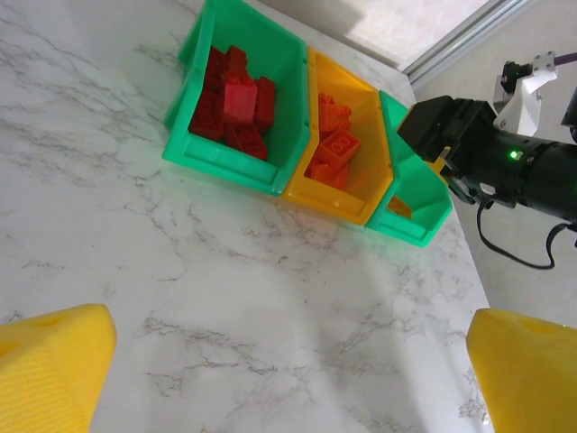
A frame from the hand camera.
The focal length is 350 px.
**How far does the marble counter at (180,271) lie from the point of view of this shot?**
0.298 m

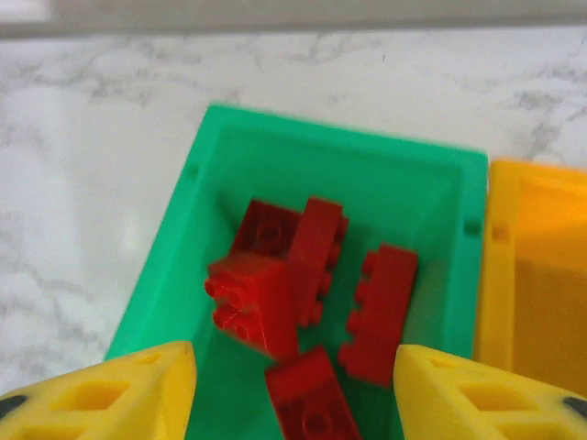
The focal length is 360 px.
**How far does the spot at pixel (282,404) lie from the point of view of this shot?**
0.159 m

